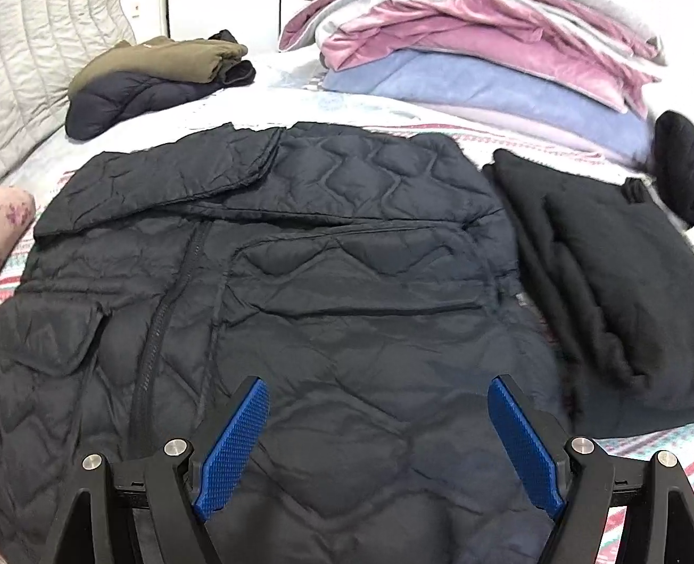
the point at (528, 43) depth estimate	0.460 m.
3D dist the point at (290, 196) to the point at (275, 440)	0.239 m.
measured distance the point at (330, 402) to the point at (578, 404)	0.178 m.
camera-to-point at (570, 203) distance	0.269 m.
